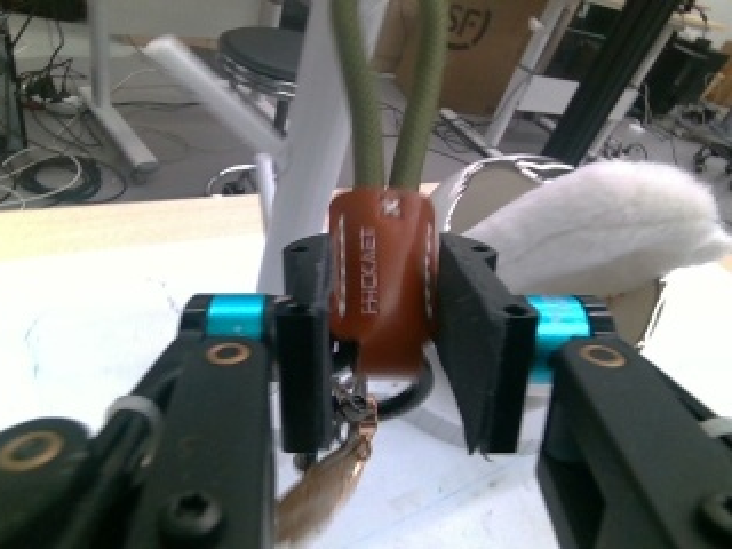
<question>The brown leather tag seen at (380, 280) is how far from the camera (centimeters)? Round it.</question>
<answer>10 cm</answer>
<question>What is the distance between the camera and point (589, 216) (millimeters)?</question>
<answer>194 mm</answer>
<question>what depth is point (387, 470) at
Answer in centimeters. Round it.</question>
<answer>24 cm</answer>
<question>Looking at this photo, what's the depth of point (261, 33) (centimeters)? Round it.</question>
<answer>108 cm</answer>
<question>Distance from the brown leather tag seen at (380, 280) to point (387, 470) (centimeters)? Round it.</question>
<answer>17 cm</answer>
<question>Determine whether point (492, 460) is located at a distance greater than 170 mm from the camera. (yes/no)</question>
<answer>Yes</answer>
